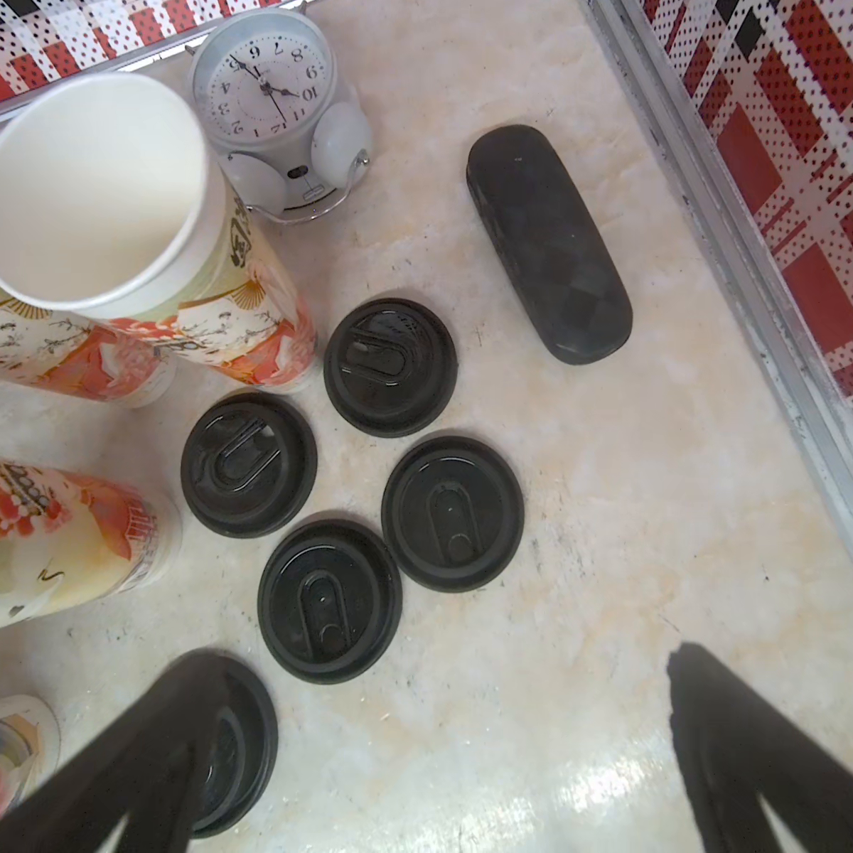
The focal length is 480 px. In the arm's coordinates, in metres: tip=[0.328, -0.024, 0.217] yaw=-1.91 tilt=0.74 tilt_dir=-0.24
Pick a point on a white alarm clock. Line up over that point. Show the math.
White alarm clock: pixel (282, 96)
Going straight down, the gripper lands at: (472, 605)
Offset right in the image: about -0.124 m
Offset up in the image: about 0.310 m
Image right, in the arm's axes = (cos(yaw), sin(yaw)) = (cos(-1.91), sin(-1.91)) = (-0.333, -0.943)
Image up, in the arm's axes = (-sin(yaw), cos(yaw)) = (0.943, -0.333)
Move = offset right * image right + offset up * image up = -0.124 * (-0.333, -0.943) + 0.310 * (0.943, -0.333) = (0.334, 0.014) m
Target = tip + move = (0.328, -0.024) + (0.334, 0.014) = (0.662, -0.010) m
Distance to move = sqrt(0.334^2 + 0.014^2) = 0.334 m
Lined up before moving (within 0.02 m)? 0.334 >= 0.02, so no
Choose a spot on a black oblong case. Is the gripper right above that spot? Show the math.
Black oblong case: pixel (546, 245)
Going straight down, the gripper lands at: (472, 605)
Offset right in the image: about 0.051 m
Offset up in the image: about 0.202 m
Image right, in the arm's axes = (cos(yaw), sin(yaw)) = (cos(-1.91), sin(-1.91)) = (-0.333, -0.943)
Image up, in the arm's axes = (-sin(yaw), cos(yaw)) = (0.943, -0.333)
Move = offset right * image right + offset up * image up = 0.051 * (-0.333, -0.943) + 0.202 * (0.943, -0.333) = (0.174, -0.115) m
Target = tip + move = (0.328, -0.024) + (0.174, -0.115) = (0.502, -0.139) m
Distance to move = sqrt(0.174^2 + (-0.115)^2) = 0.209 m
Lined up (within 0.02 m)? 0.209 >= 0.02, so no
